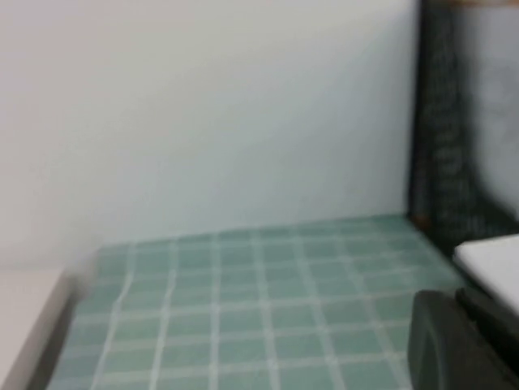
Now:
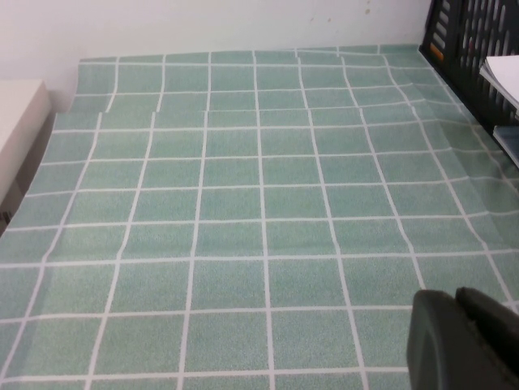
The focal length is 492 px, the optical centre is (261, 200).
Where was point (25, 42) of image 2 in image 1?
[48, 239]
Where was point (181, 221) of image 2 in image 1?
out of view
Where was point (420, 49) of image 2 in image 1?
[406, 215]
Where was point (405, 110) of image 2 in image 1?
[398, 279]
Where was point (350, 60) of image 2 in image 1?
[342, 232]
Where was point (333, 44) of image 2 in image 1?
[325, 218]
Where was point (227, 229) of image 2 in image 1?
out of view
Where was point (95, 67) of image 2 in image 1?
[111, 255]
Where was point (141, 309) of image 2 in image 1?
out of view
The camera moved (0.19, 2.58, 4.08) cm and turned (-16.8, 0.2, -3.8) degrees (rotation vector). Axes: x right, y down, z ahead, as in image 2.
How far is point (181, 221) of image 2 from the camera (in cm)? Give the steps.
Same point in image 1: out of view, so can't triangulate
Depth ≈ 36.8 cm
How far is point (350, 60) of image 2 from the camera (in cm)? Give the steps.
Same point in image 1: (342, 232)
Lens distortion: small
Corrected for the turn = (342, 232) rotated by (16.8, -0.2, 3.8) degrees = (345, 91)
Disparity in y = 91 − 60 = 31 px
Pixels from centre = 91 − 200 = -109 px
Depth = (focal length × move down − pixels from centre × move ahead) ÷ disparity = (492 × 2.58 − (-109) × 4.08) ÷ 31 = (1269.36 − (-444.72)) ÷ 31 = 1714.08 ÷ 31 = 55.3 cm
